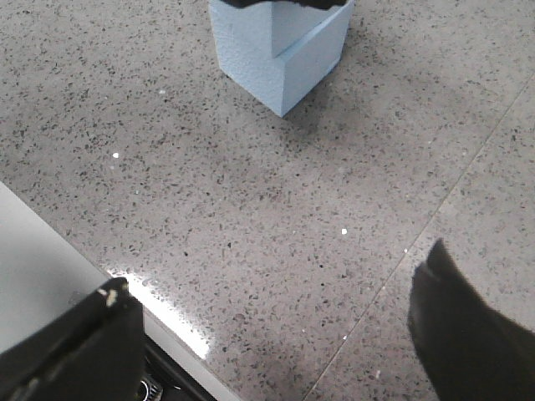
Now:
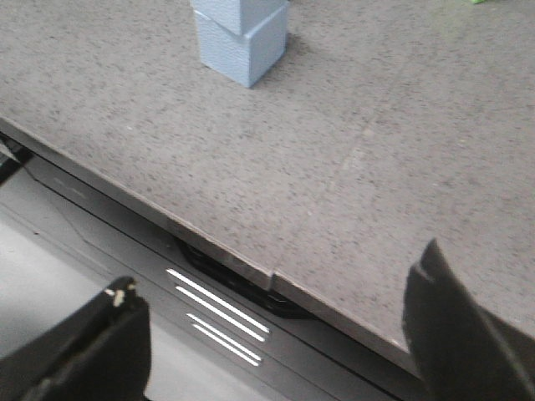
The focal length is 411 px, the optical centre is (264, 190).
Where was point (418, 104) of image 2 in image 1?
[528, 166]
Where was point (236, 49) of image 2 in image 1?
[266, 71]
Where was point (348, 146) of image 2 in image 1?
[413, 228]
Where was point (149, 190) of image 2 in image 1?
[127, 268]
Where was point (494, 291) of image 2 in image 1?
out of view
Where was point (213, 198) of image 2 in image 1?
[212, 295]
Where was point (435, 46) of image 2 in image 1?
out of view
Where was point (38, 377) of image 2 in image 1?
on the gripper
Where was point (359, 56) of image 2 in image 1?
[449, 75]
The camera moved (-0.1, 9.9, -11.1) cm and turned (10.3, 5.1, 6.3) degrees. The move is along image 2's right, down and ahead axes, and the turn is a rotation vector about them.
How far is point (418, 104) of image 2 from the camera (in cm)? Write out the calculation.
Same point in image 1: (528, 166)
Lens distortion: small
Without the rotation = (528, 166) rotated by (-10.3, -5.1, -6.3) degrees = (479, 214)
Shift in y = 214 - 104 = 110 px
Pixels from centre = 214 - 190 = 24 px
Depth = (focal length × move down - pixels from centre × move ahead) / shift = (411 × 9.9 - 24 × (-11.1)) / 110 = (4068.9 - (-266.4)) / 110 = 4335.3 / 110 = 39.4 cm
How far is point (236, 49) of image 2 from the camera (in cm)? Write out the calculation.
Same point in image 1: (266, 71)
Lens distortion: small
Without the rotation = (266, 71) rotated by (-10.3, -5.1, -6.3) degrees = (221, 150)
Shift in y = 150 - 49 = 101 px
Pixels from centre = 150 - 190 = -40 px
Depth = (focal length × move down - pixels from centre × move ahead) / shift = (411 × 9.9 - (-40) × (-11.1)) / 101 = (4068.9 - 444) / 101 = 3624.9 / 101 = 35.9 cm
